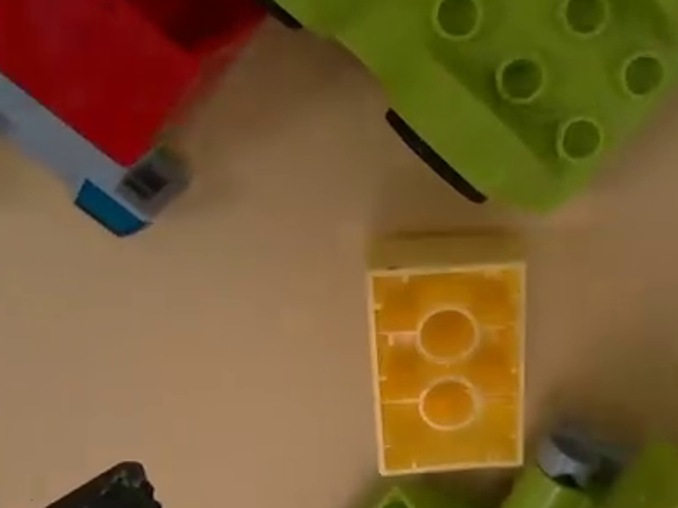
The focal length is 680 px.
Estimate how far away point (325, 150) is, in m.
0.151
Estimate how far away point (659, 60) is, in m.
0.126
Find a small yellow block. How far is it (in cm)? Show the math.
Pixel: (451, 373)
Edge pixels: (446, 236), (451, 469)
Apparent span = sqrt((451 - 446)**2 + (469 - 236)**2) = 233 px
True span ~ 5.2 cm
Distance = focal length * true span / apparent span = 680 * 5.2 / 233 = 15.2 cm
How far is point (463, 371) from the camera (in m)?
0.147
